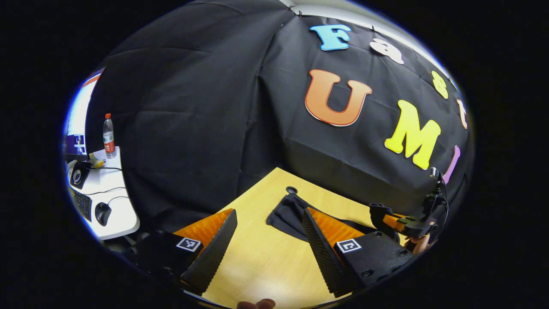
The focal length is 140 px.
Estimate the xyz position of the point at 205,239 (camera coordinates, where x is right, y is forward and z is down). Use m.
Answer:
(-0.052, 0.078, 0.070)

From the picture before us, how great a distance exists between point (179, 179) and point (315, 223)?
0.786m

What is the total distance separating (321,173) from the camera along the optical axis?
65.2cm

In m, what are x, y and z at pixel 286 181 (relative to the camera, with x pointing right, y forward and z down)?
(0.063, 0.628, 0.125)

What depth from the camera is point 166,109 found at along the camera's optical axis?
47.8cm

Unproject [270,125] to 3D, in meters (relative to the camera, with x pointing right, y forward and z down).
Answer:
(-0.012, 0.706, -0.193)

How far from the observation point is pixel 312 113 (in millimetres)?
597

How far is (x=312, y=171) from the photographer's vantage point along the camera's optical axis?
2.199 ft

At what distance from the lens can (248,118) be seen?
2.313 ft

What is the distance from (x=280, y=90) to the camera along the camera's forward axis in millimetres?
613

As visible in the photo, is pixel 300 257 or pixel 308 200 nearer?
pixel 300 257

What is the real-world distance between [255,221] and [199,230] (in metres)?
0.305

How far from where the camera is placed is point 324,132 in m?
0.593

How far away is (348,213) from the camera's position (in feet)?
1.587

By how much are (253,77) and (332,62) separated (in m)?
0.430

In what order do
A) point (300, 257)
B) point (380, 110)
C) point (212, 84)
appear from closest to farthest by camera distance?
point (300, 257) → point (380, 110) → point (212, 84)

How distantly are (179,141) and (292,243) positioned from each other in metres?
0.694

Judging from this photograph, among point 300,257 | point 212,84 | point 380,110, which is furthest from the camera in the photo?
point 212,84

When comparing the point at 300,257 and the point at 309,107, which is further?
the point at 309,107

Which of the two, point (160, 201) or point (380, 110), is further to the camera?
point (160, 201)

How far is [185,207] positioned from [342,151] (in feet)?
3.270

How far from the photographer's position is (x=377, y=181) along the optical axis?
0.530 metres

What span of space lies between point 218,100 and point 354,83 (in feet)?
2.206
